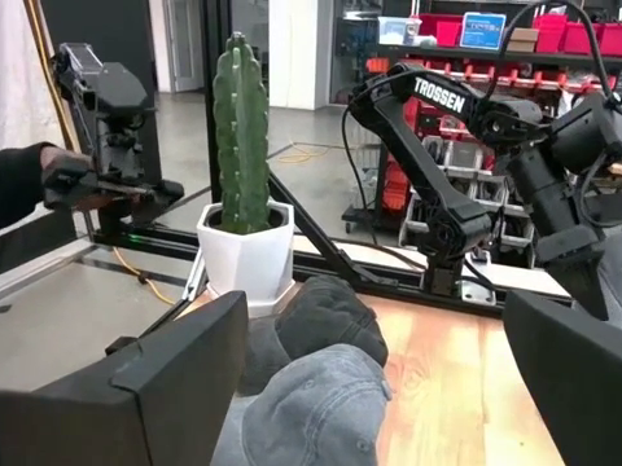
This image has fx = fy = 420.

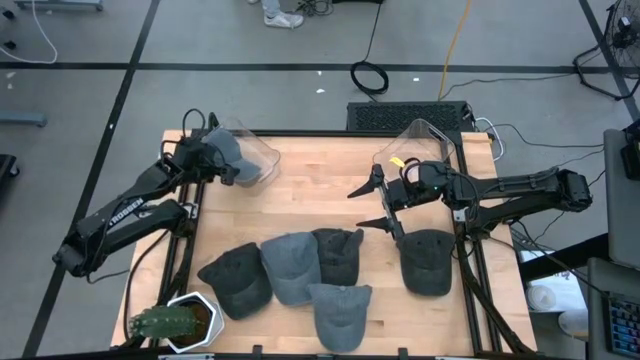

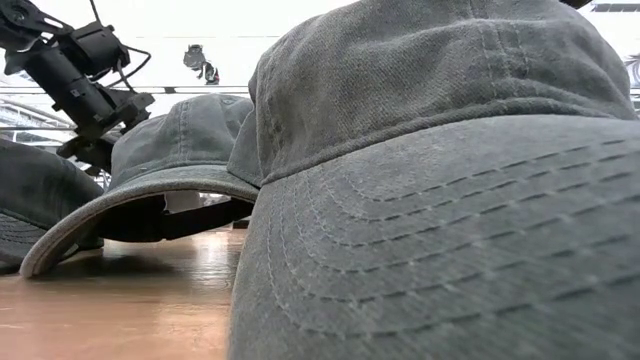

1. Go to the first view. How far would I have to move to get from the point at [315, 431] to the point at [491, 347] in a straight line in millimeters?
As the crow flies, the point at [315, 431] to the point at [491, 347] is 367 mm.
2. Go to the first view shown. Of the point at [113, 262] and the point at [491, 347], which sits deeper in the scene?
Between the point at [491, 347] and the point at [113, 262], the one that lies farther from the camera is the point at [113, 262].
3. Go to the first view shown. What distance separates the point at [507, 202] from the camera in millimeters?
The point at [507, 202] has a depth from the camera of 2539 mm.
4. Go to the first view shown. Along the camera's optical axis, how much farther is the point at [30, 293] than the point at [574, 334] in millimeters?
Behind the point at [574, 334], at a greater camera distance, sits the point at [30, 293], by 2180 mm.
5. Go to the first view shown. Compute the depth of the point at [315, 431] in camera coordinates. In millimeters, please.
The distance from the camera to the point at [315, 431] is 300 mm.
